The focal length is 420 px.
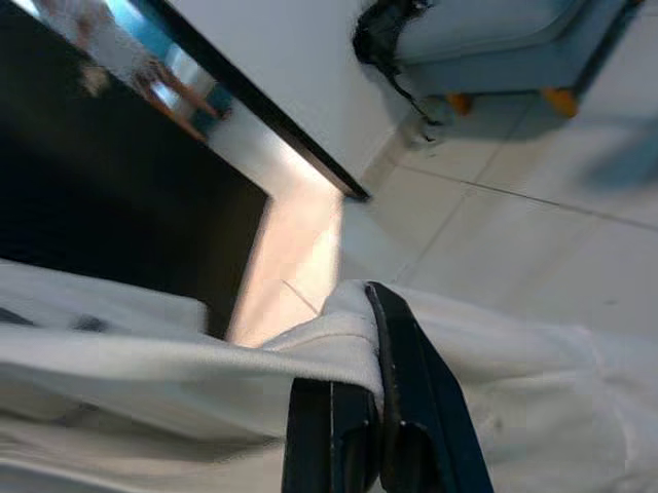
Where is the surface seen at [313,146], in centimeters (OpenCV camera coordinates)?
(-3.9, -26.3, 114.2)

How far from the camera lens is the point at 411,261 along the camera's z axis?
1047 mm

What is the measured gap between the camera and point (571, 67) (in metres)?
0.864

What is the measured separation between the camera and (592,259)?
2.634 feet

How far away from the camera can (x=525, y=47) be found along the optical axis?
82.9 cm

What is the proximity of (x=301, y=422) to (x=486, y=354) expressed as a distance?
5.7cm

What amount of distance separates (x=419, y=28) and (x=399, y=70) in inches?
4.58

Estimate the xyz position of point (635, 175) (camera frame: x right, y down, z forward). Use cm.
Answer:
(61.1, -13.2, 81.6)

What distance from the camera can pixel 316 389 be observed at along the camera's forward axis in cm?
7.1

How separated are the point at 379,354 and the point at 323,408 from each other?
0.015m

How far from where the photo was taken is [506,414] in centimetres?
10.4

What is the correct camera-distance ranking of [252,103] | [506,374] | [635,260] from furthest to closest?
[252,103] > [635,260] > [506,374]

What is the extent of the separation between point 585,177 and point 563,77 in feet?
0.712

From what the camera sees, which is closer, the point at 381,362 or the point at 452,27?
the point at 381,362

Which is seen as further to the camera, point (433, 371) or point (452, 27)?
point (452, 27)

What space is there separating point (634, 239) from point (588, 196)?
0.392ft

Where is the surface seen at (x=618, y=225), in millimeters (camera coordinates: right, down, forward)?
(566, -32, 802)

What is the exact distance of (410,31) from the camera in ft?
3.245

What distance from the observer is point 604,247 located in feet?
2.626

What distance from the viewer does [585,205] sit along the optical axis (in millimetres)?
843

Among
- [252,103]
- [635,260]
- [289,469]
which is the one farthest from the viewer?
[252,103]

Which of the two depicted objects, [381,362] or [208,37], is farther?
[208,37]

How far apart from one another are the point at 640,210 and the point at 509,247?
0.793 ft
